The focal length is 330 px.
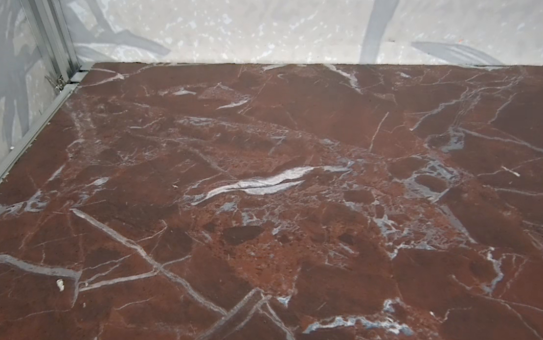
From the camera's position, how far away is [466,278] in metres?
0.215

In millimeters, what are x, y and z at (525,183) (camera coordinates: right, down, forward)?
(171, 12, 279)

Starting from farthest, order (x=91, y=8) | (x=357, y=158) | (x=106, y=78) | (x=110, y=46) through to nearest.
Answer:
(x=110, y=46)
(x=91, y=8)
(x=106, y=78)
(x=357, y=158)

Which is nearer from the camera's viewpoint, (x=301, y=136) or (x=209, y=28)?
(x=301, y=136)

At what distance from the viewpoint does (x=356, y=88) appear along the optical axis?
0.367m

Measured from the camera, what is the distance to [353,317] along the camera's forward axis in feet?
0.616

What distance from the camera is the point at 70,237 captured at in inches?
7.99

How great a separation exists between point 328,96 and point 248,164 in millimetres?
124

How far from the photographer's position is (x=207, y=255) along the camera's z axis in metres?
0.206

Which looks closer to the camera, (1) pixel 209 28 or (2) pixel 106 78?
(2) pixel 106 78

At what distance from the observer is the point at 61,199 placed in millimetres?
228

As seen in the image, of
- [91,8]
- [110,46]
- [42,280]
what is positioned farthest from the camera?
[110,46]

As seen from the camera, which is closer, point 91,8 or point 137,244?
point 137,244

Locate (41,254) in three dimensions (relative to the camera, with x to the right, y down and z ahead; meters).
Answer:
(-0.155, 0.053, 0.191)

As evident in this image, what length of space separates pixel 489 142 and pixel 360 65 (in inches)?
5.66

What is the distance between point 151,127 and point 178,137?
3.2 cm

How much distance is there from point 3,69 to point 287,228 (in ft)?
1.177

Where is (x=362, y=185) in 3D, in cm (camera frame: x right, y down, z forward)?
(6.3, 1.3, 26.6)

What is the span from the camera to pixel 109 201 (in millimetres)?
231

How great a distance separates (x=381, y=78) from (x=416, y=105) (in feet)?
0.170

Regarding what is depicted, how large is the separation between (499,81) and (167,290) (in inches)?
14.40

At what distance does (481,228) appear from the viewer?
0.244m

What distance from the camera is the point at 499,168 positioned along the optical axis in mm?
290
